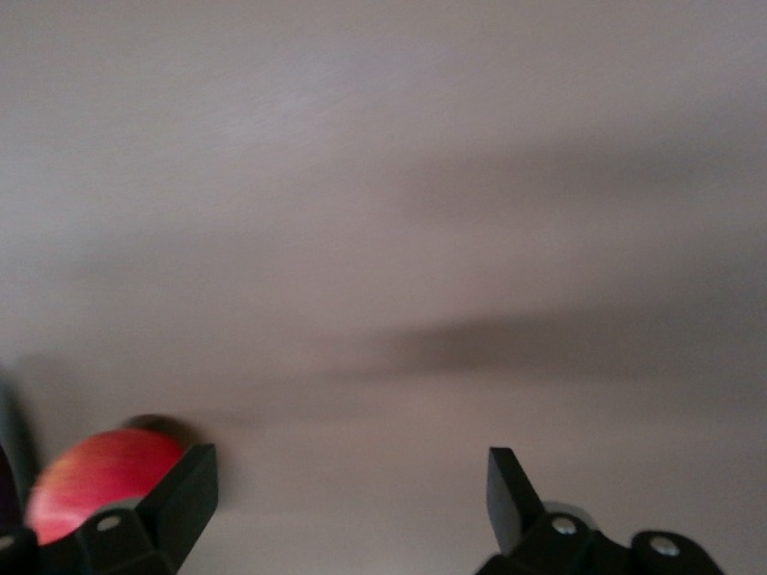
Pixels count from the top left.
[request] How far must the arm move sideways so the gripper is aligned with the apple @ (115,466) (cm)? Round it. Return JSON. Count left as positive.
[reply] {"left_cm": 13}
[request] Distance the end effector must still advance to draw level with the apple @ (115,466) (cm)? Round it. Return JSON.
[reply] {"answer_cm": 8}
